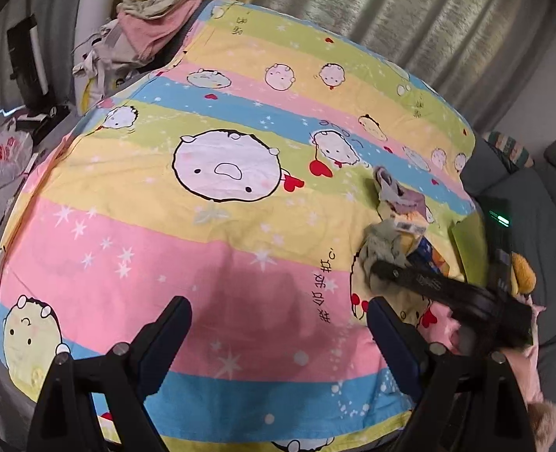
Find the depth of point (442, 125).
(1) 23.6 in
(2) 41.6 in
1
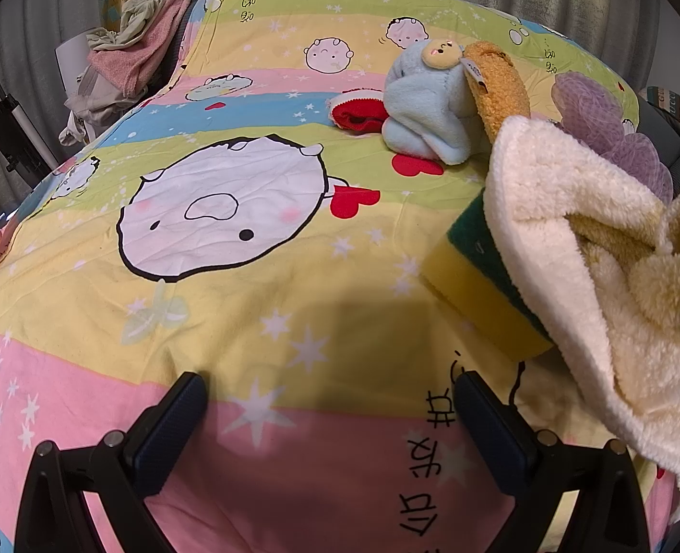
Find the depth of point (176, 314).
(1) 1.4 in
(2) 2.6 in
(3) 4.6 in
3
